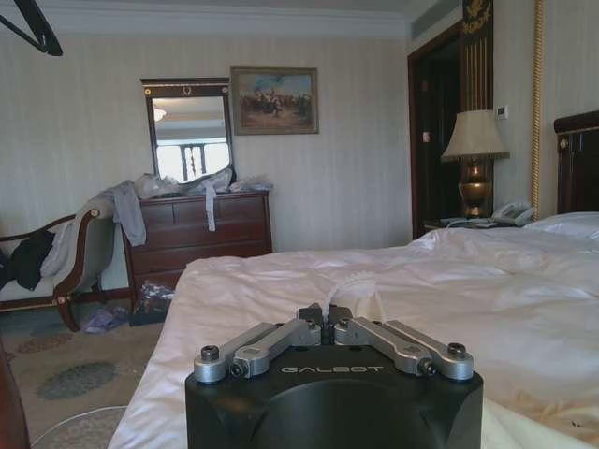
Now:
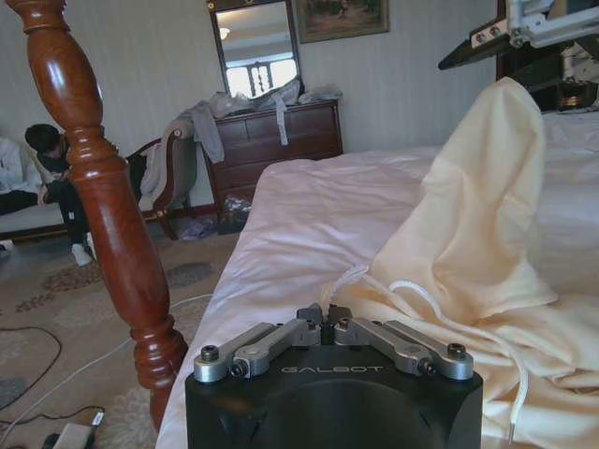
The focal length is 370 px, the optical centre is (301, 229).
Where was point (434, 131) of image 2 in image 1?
[358, 225]
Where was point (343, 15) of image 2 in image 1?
[276, 114]
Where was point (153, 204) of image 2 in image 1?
[55, 288]
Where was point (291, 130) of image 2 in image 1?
[220, 216]
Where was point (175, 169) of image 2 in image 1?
[87, 251]
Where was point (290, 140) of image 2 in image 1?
[218, 227]
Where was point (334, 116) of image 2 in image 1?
[264, 206]
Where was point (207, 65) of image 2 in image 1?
[137, 146]
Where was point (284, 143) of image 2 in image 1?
[212, 229]
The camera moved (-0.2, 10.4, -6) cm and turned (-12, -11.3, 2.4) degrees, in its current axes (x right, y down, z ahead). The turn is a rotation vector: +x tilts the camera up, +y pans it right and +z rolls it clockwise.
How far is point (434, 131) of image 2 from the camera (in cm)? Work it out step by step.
In image 1: (358, 225)
Lens distortion: small
With the camera's turn undone = (358, 225) rotated by (12, 11.3, -2.4) degrees = (437, 139)
Shift in y = 139 − 131 = 8 px, too small to triangulate
Depth ≈ 355.8 cm
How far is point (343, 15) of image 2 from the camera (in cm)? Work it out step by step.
In image 1: (276, 114)
Lens distortion: small
With the camera's turn undone = (276, 114) rotated by (12, 11.3, -2.4) degrees = (344, 20)
Shift in y = 20 − 15 = 5 px, too small to triangulate
Depth ≈ 320.9 cm
